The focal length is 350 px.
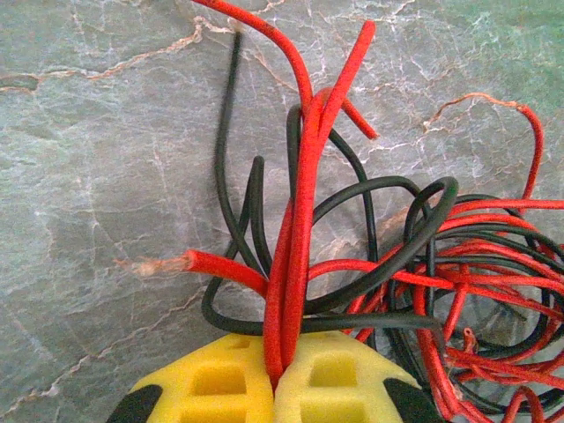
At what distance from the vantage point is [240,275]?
0.231ft

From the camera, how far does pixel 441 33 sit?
0.544ft

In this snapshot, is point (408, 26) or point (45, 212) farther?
point (408, 26)

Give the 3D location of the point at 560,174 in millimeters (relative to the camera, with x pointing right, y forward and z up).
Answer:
(163, 197, 22)

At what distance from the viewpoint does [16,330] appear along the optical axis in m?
0.094

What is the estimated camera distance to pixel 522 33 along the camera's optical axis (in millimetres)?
191

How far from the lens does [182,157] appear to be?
0.114m

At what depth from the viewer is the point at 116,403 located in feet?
0.335

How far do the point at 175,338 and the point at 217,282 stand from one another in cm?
2.2

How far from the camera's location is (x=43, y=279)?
0.097 meters

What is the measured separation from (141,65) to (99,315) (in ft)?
0.258

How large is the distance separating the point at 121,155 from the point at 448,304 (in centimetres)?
14.8

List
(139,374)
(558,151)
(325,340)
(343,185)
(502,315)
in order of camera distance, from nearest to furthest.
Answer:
(325,340) < (139,374) < (343,185) < (502,315) < (558,151)

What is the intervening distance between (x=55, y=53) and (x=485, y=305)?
200mm

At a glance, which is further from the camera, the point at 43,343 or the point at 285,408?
the point at 43,343

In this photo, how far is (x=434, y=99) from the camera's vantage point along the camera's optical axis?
0.528 feet

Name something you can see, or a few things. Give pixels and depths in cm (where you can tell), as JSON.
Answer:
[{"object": "bench", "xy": [107, 159], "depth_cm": 10.5}, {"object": "cables", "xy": [397, 265]}]

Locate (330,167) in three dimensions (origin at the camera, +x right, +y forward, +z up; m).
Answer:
(0.021, 0.136, 0.017)
